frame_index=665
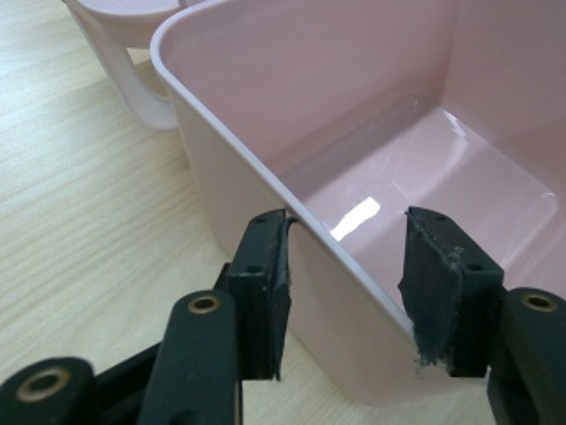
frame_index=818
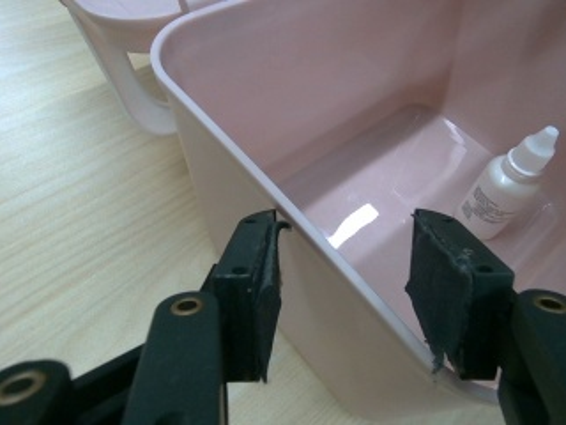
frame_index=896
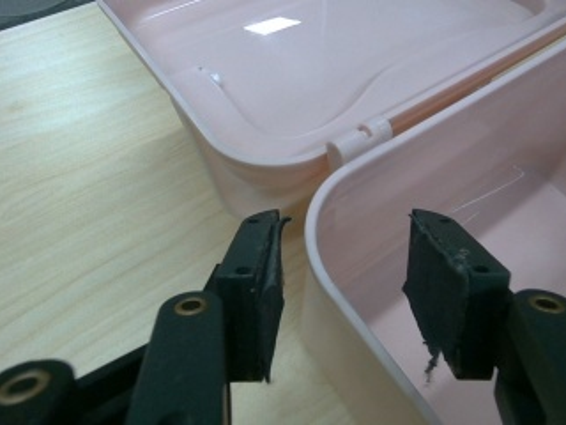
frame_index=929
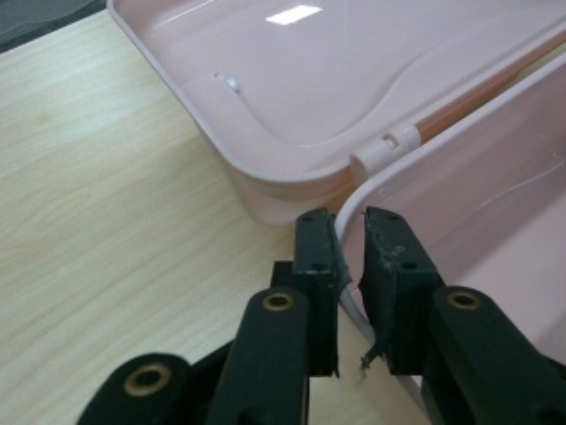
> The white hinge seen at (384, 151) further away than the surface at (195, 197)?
No
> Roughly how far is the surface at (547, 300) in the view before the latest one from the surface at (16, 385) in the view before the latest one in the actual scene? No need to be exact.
0.08 m
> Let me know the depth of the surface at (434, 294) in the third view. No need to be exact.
0.08 m
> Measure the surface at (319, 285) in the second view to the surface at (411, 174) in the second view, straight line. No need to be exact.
0.20 m
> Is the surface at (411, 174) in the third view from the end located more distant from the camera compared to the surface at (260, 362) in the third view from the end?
Yes
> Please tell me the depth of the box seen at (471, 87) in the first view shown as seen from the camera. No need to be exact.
0.28 m
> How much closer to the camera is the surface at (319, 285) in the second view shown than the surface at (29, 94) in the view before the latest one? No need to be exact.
0.20 m
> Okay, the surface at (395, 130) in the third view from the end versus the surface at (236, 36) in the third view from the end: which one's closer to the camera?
The surface at (236, 36) in the third view from the end
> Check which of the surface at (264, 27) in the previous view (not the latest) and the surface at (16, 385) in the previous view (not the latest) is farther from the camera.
The surface at (264, 27) in the previous view (not the latest)
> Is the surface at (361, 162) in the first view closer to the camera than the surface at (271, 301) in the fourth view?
No
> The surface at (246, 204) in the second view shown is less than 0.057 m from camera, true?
No
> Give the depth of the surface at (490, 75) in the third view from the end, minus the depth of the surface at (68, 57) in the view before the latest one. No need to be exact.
-0.06 m
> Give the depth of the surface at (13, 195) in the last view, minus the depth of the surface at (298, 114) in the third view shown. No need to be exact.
0.10 m
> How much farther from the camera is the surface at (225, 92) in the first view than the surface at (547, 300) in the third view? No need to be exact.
0.12 m
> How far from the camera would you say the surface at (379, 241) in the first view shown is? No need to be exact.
0.24 m
